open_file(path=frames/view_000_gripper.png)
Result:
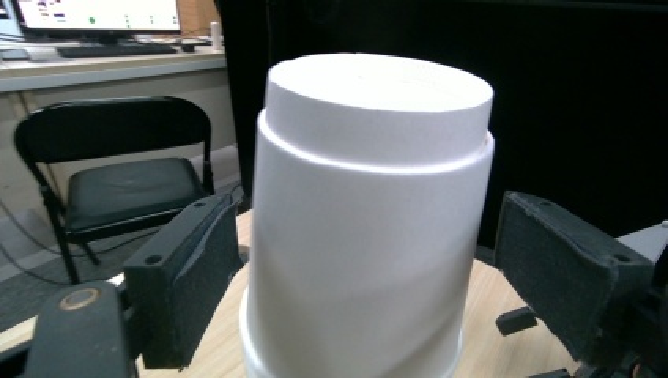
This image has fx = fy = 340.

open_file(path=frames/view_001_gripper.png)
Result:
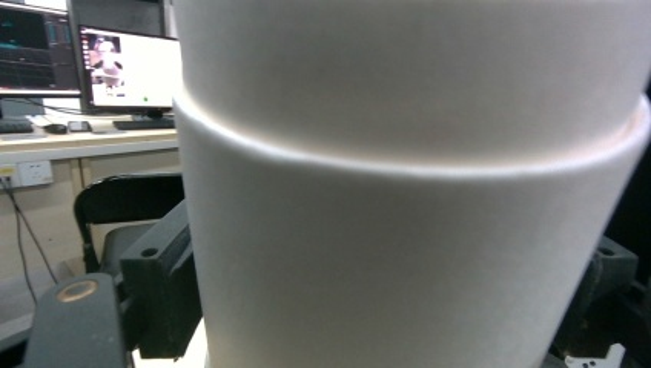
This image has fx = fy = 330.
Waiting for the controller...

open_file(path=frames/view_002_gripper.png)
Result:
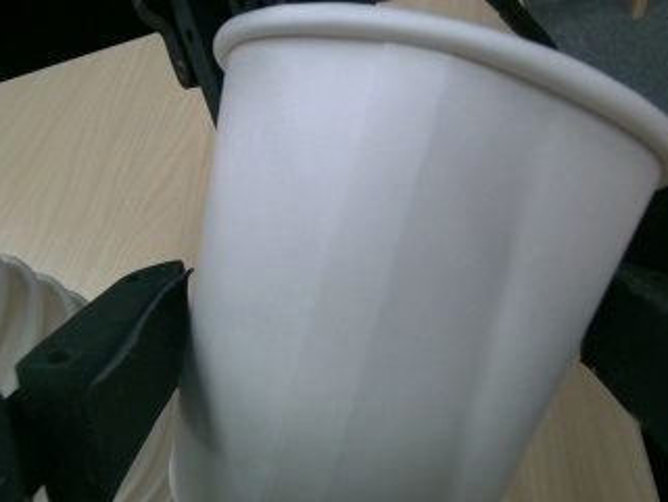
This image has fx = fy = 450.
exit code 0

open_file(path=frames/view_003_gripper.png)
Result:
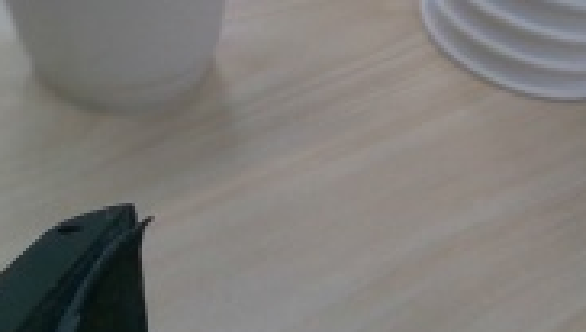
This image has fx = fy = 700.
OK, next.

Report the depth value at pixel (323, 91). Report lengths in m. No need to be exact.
0.25
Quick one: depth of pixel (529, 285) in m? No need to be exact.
0.20
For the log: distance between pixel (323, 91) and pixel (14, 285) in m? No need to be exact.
0.18
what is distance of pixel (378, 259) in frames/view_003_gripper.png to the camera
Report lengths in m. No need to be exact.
0.20
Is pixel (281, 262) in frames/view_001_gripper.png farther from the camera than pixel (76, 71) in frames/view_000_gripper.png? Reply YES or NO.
NO
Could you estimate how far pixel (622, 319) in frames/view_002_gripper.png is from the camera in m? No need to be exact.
0.08
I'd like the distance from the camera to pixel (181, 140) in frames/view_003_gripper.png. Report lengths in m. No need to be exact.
0.22
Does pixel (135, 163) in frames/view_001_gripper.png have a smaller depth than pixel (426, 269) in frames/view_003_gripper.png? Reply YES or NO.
NO
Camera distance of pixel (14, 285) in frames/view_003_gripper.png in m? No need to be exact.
0.08
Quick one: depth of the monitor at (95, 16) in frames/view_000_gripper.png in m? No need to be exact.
1.46
